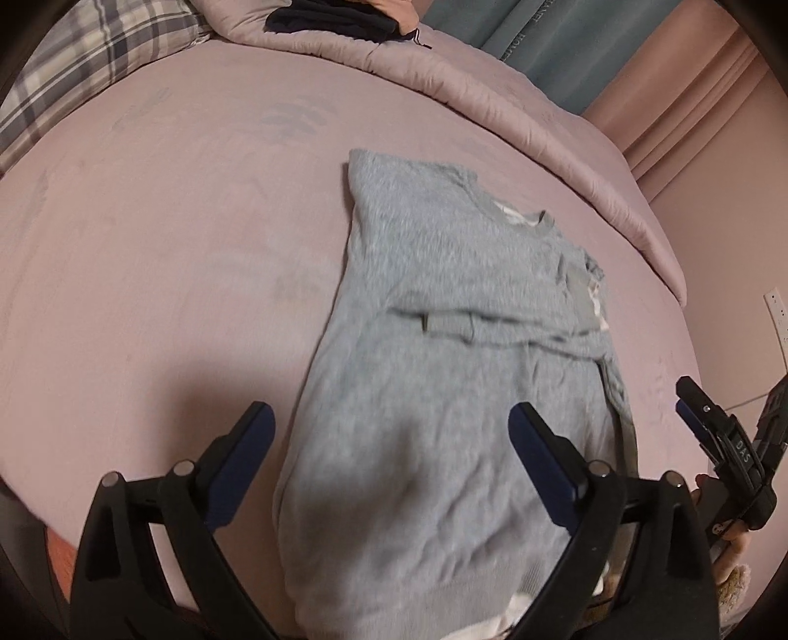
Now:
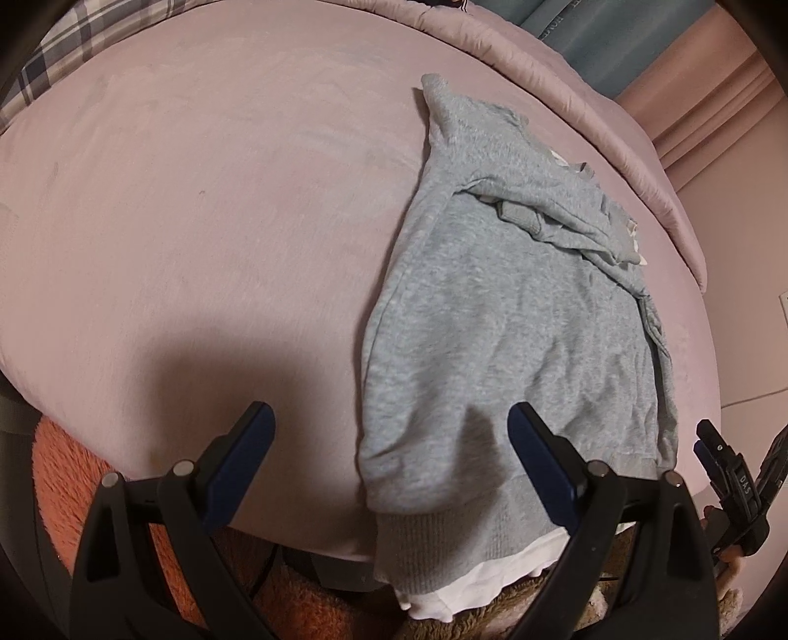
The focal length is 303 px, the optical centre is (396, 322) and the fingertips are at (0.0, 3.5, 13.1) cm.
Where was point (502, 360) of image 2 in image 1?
[410, 503]
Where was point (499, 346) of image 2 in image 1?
[406, 490]
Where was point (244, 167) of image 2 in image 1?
[159, 322]
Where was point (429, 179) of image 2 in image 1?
[337, 316]
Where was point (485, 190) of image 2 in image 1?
[405, 308]
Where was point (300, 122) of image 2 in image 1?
[211, 250]
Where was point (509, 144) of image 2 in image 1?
[442, 232]
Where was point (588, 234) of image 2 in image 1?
[534, 324]
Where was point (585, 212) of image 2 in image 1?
[531, 298]
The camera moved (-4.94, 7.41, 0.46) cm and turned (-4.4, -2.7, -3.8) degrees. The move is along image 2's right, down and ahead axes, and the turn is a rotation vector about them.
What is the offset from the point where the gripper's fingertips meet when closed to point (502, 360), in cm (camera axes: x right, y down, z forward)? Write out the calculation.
Same point in image 1: (410, 503)
Lens distortion: too large to triangulate
Depth ≈ 16.1 cm
Right of the camera ≈ 5.9 cm
Down from the camera ≈ 2.1 cm
Offset = (right, down, depth) − fingertips = (5.9, 2.1, 16.1) − (0.0, 3.5, 13.1) = (5.9, -1.4, 3.0) cm
Would closing now pinch that exact spot? no
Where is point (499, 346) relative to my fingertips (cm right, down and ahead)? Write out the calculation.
Same point in image 1: (406, 490)
Lens distortion: too large to triangulate
Depth ≈ 16.5 cm
Right of the camera ≈ 5.9 cm
Down from the camera ≈ 1.3 cm
Offset = (right, down, depth) − fingertips = (5.9, 1.3, 16.5) − (0.0, 3.5, 13.1) = (5.9, -2.2, 3.4) cm
Would closing now pinch that exact spot? no
